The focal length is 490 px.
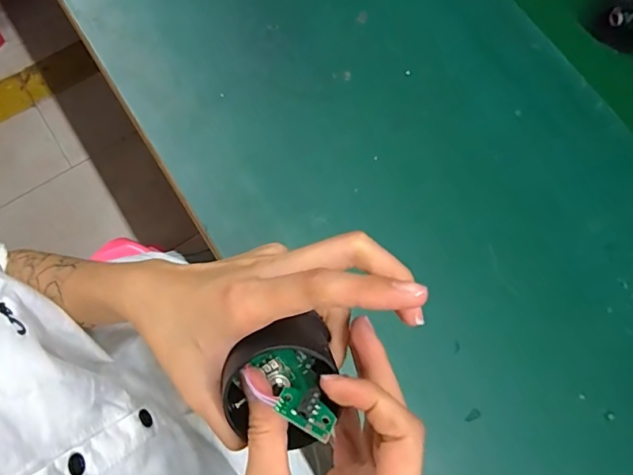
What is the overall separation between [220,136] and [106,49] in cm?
12.5

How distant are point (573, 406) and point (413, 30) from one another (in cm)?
32.0

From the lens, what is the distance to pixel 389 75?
0.422 meters

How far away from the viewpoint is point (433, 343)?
38.2 cm

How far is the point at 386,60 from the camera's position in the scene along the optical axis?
425 millimetres

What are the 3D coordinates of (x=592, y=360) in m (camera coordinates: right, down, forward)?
(0.197, 0.088, 0.403)

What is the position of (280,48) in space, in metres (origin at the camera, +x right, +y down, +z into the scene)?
(-0.032, -0.164, 0.409)

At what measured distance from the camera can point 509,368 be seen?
39.1 cm

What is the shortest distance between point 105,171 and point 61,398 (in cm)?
94.0

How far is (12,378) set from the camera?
0.238 meters

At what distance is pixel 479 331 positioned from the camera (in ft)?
1.284

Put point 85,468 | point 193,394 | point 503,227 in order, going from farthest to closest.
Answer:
point 503,227
point 85,468
point 193,394

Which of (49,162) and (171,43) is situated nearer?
(171,43)

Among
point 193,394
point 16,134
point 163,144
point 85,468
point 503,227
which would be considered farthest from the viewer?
point 16,134

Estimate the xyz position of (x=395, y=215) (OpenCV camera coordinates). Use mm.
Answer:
(59, -19, 397)

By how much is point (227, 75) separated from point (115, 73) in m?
0.094

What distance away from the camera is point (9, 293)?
26.1 centimetres

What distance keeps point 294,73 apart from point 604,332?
12.21 inches

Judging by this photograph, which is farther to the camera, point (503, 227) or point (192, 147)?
point (503, 227)

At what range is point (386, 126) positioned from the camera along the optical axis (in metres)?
0.410

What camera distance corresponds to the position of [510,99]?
0.433 meters

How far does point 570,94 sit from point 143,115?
363mm
